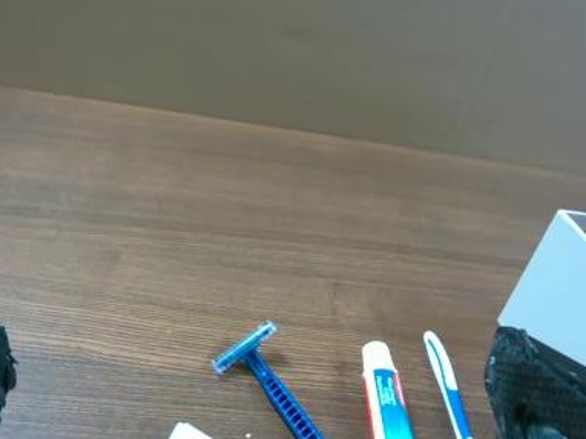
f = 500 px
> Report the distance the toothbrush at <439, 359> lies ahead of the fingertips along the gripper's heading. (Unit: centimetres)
16.2 centimetres
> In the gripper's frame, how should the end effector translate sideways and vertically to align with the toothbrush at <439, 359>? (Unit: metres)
Right 0.120 metres; down 0.172 metres
